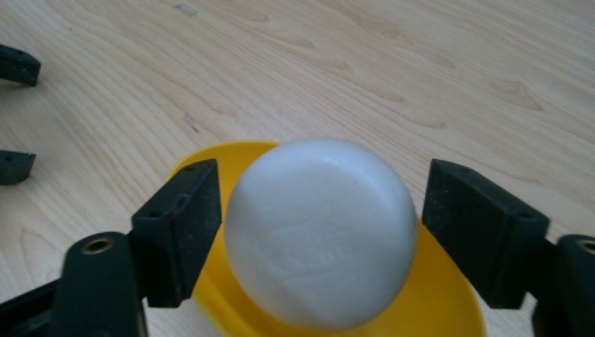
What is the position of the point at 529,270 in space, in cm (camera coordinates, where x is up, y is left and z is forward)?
(-2.3, -5.2, 6.8)

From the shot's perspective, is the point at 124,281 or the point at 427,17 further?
the point at 427,17

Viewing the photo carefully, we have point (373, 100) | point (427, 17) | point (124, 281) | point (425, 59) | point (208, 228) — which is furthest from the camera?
point (427, 17)

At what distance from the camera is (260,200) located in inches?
3.82

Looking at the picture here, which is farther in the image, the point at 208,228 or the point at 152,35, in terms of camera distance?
the point at 152,35

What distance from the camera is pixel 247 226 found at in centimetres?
10.0

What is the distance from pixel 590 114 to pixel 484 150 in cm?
9.3

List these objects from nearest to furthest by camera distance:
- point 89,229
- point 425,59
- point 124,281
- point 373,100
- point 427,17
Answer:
point 124,281, point 89,229, point 373,100, point 425,59, point 427,17

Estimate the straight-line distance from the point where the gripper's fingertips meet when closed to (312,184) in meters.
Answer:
0.028

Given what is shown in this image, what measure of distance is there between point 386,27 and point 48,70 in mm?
266

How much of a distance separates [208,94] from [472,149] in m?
0.183

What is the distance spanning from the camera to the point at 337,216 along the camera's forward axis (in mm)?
92

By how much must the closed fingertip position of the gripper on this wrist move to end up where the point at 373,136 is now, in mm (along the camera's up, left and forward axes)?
(27, -42, 90)

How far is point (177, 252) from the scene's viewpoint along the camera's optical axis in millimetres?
68

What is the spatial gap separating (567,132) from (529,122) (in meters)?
0.025

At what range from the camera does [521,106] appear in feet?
0.721

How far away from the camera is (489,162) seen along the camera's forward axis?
19.5 centimetres

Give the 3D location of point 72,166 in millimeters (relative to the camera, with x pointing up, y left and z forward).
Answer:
(1, 138, 186)

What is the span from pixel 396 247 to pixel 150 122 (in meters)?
0.178

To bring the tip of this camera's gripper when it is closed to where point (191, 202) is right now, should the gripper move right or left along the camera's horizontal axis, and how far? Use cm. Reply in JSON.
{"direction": "left", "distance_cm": 3.5}

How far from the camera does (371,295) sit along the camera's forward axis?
9.2 cm

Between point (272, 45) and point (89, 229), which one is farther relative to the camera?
point (272, 45)

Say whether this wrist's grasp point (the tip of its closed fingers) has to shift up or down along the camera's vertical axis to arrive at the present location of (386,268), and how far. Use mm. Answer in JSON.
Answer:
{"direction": "down", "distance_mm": 23}

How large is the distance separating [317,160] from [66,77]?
0.233 meters

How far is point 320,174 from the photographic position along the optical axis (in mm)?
82

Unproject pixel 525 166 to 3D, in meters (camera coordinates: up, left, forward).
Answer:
(0.001, -0.147, 0.195)

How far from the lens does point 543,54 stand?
0.248 meters
